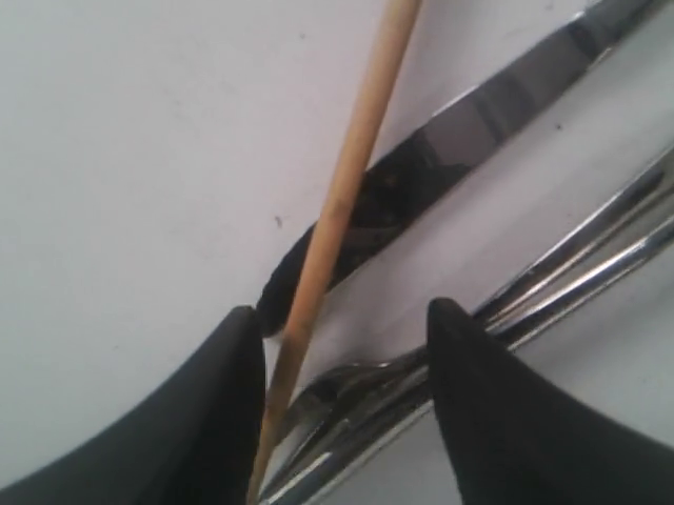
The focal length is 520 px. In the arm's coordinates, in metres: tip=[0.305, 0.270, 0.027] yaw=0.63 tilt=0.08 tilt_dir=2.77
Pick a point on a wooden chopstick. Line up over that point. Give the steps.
Wooden chopstick: pixel (348, 179)
Spot straight below the gripper: (335, 334)
Gap right in the picture ~ 0.002 m
Gap up in the picture ~ 0.044 m
Picture right, in the arm's axes = (cos(yaw), sin(yaw)) = (cos(0.63), sin(0.63)) = (0.808, 0.589)
Picture up, in the arm's axes = (-sin(yaw), cos(yaw)) = (-0.589, 0.808)
Move = gap right * picture right + gap up * picture up = 0.002 * (0.808, 0.589) + 0.044 * (-0.589, 0.808) = (-0.024, 0.037) m
Target = tip + move = (0.305, 0.270) + (-0.024, 0.037) = (0.281, 0.307) m
Distance to move = sqrt((-0.024)**2 + 0.037**2) = 0.044 m
Already lined up (within 0.02 m)? 0.044 >= 0.02, so no
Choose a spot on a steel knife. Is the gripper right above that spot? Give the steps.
Steel knife: pixel (453, 147)
Spot straight below the gripper: (335, 334)
Gap right in the picture ~ 0.027 m
Gap up in the picture ~ 0.050 m
Picture right, in the arm's axes = (cos(yaw), sin(yaw)) = (cos(0.63), sin(0.63)) = (0.808, 0.589)
Picture up, in the arm's axes = (-sin(yaw), cos(yaw)) = (-0.589, 0.808)
Move = gap right * picture right + gap up * picture up = 0.027 * (0.808, 0.589) + 0.050 * (-0.589, 0.808) = (-0.008, 0.056) m
Target = tip + move = (0.305, 0.270) + (-0.008, 0.056) = (0.297, 0.326) m
Distance to move = sqrt((-0.008)**2 + 0.056**2) = 0.057 m
Lined up (within 0.02 m)? 0.057 >= 0.02, so no
